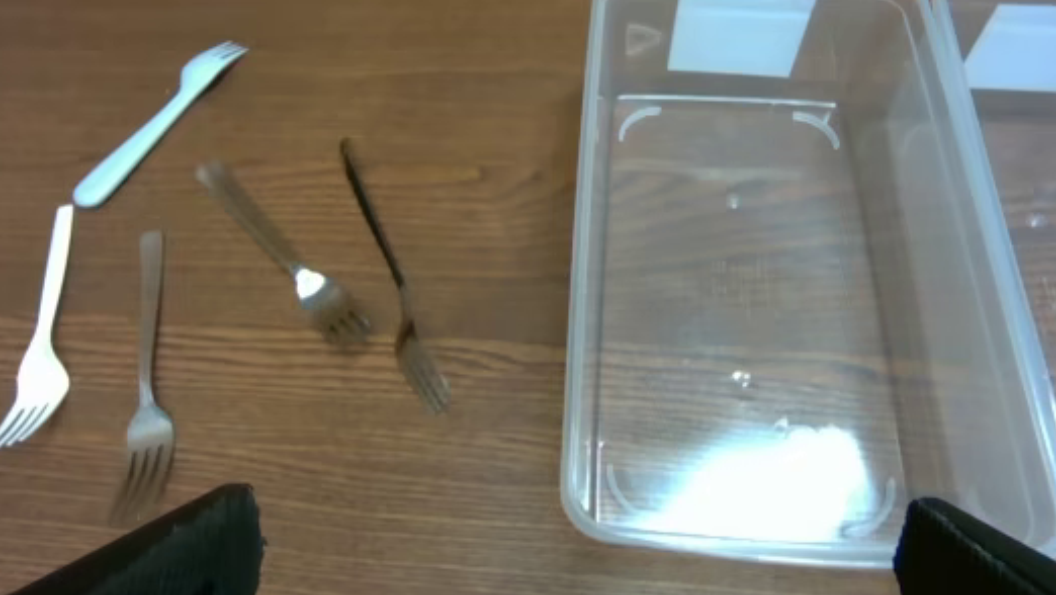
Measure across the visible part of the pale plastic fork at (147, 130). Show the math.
True span ≈ 15.3 cm
Opposite edges: (78, 204), (229, 43)
Span in the image = √((229 − 78)² + (204 − 43)²) = 221 px
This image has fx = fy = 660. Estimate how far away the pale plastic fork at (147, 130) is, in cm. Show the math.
Depth = focal length × true span / span in the image = 660 × 15.3 / 221 = 45.7 cm
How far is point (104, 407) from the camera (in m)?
0.35
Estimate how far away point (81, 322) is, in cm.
37.8
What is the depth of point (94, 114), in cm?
45.4
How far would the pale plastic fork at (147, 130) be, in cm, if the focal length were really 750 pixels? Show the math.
Depth = focal length × true span / span in the image = 750 × 15.3 / 221 = 51.9 cm
